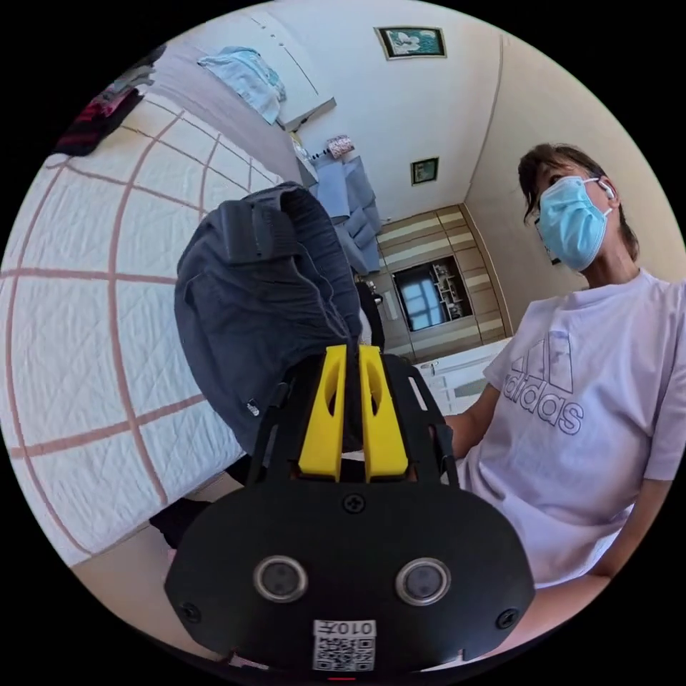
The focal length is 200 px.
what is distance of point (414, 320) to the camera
Approximately 351.1 cm.
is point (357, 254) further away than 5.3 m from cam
No.
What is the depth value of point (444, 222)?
Approximately 307.1 cm.
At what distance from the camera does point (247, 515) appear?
Approximately 4.1 cm.
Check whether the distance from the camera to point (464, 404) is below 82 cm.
No.
